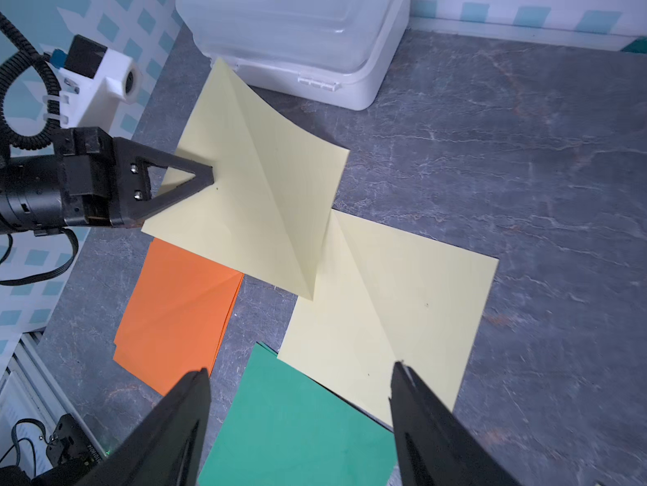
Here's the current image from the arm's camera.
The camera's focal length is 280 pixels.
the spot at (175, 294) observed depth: 16.2 inches
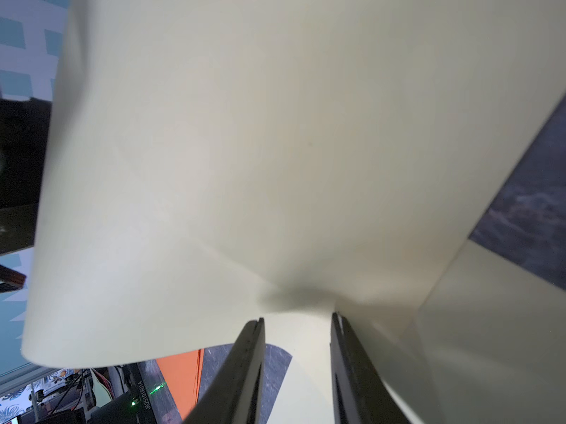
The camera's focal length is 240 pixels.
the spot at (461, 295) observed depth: 2.5 inches
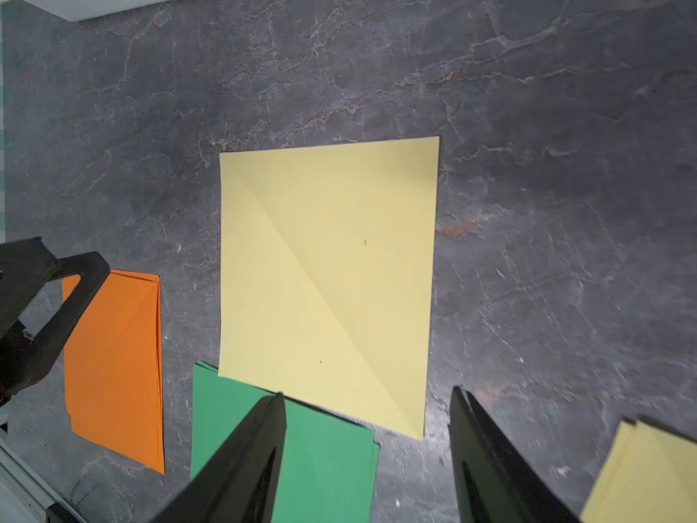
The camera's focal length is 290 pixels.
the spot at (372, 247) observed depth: 8.3 inches
